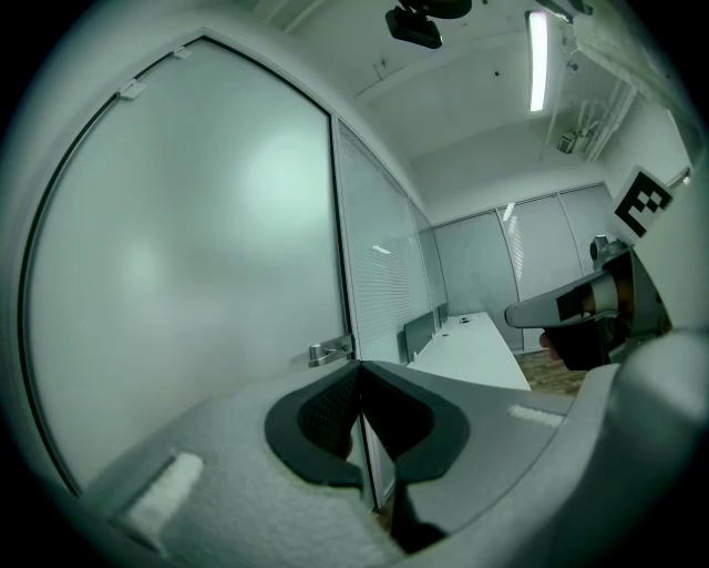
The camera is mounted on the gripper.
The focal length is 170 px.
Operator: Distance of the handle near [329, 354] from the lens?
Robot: 484 millimetres
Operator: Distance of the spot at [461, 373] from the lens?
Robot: 640 millimetres
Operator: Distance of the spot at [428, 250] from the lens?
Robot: 1960 millimetres
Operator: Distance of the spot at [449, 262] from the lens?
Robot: 2542 millimetres
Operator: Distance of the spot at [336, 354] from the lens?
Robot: 505 millimetres
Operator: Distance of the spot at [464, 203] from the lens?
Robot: 2374 millimetres
